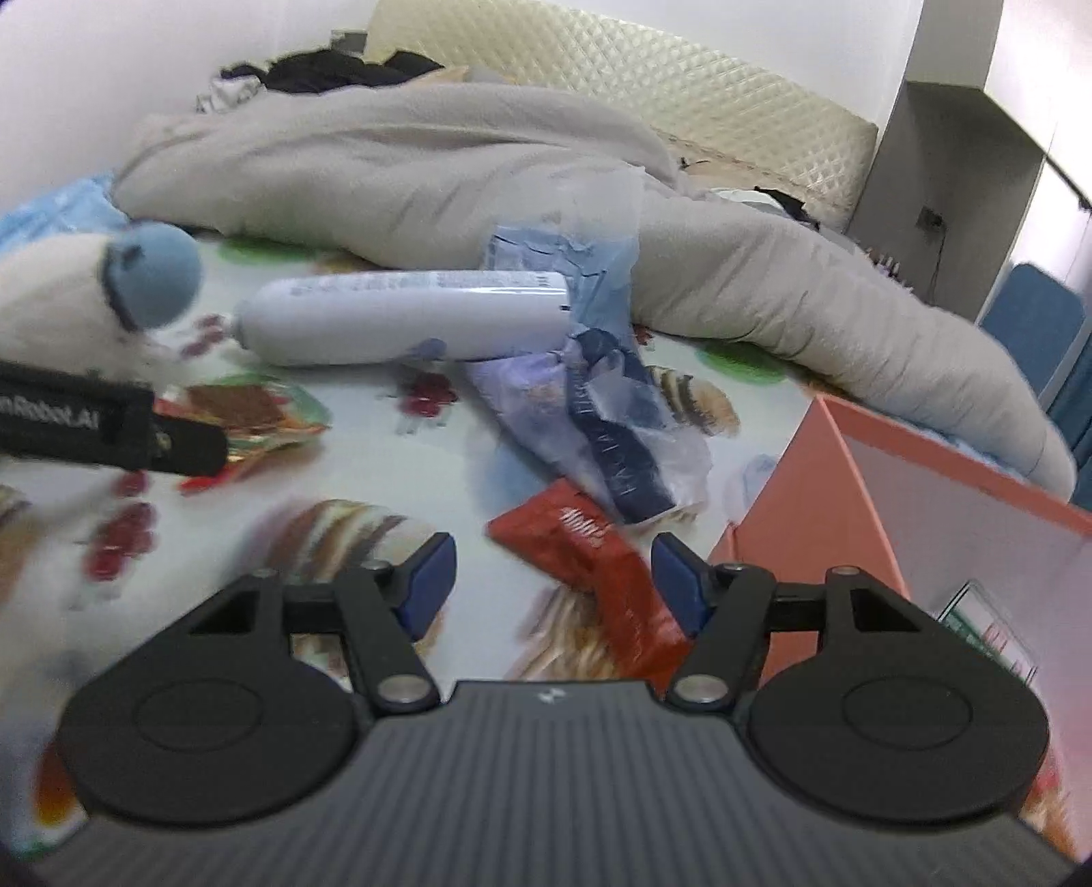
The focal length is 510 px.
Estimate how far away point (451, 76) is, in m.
0.83
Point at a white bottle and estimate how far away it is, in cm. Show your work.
Location: (373, 315)
Opposite edges: (399, 272), (402, 358)
Apparent size = √((402 - 399)² + (358 - 272)²) = 86 px
Real size ≈ 5.5 cm
Depth = focal length × real size / apparent size = 510 × 5.5 / 86 = 32.6 cm
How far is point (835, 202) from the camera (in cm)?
148.9
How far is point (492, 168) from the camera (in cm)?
46.7
